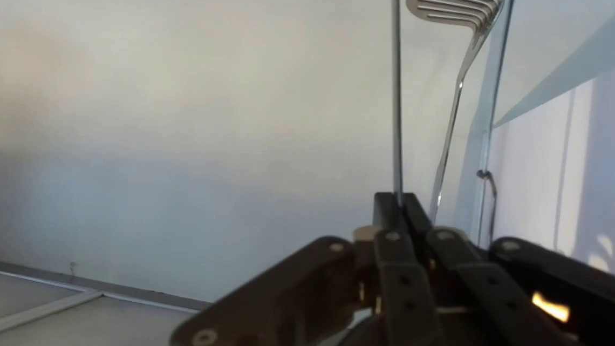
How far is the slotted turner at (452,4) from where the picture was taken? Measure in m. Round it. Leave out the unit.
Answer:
0.37
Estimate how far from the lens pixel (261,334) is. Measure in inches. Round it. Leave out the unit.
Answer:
3
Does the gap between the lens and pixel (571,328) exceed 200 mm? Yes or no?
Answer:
no
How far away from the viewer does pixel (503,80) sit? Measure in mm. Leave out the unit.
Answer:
462
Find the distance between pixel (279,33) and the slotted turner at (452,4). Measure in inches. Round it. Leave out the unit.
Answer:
9
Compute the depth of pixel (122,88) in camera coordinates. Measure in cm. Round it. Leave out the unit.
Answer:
54
